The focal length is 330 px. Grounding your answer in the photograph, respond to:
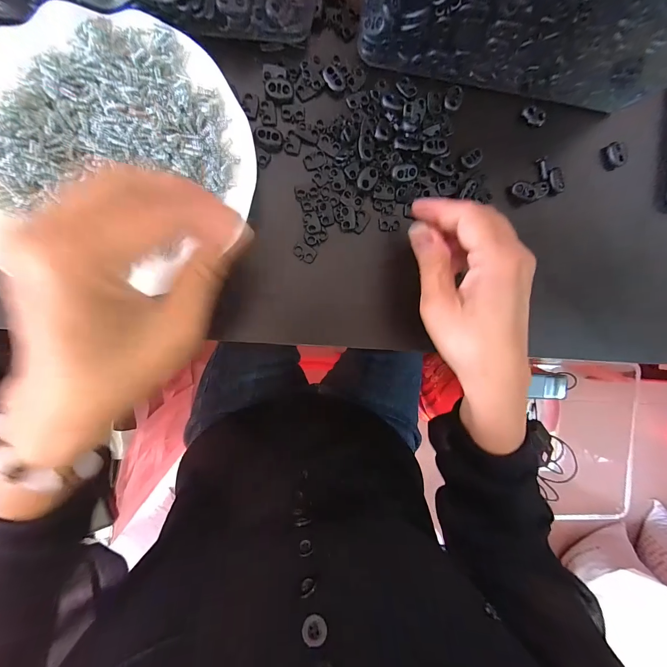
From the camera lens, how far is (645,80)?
0.255 m

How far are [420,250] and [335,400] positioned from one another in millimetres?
288

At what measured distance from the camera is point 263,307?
35.7cm

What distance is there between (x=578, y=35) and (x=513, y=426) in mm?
267

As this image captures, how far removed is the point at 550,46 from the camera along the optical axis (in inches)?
8.88

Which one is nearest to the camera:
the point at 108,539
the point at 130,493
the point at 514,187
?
the point at 514,187

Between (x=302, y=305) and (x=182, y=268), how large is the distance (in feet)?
0.744

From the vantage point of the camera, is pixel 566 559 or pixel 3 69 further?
pixel 566 559

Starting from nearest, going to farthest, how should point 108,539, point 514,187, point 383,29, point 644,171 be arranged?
point 383,29 < point 514,187 < point 644,171 < point 108,539

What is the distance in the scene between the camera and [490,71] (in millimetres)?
255

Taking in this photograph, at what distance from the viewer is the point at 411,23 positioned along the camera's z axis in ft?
0.716

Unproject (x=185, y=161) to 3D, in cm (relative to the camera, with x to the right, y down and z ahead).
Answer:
(-10.2, -11.8, 22.4)

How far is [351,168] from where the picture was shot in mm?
256

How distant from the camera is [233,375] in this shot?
46.3 centimetres

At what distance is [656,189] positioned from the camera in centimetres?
31.8

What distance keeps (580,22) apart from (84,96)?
1.041 feet

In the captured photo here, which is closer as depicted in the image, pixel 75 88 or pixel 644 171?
pixel 75 88

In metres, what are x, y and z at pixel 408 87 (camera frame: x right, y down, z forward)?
(0.062, -0.202, 0.267)

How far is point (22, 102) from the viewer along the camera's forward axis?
0.661 feet

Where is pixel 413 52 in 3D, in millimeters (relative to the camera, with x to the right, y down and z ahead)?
(60, -211, 245)

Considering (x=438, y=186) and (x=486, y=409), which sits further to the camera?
(x=438, y=186)

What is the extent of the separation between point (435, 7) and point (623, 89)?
186 millimetres
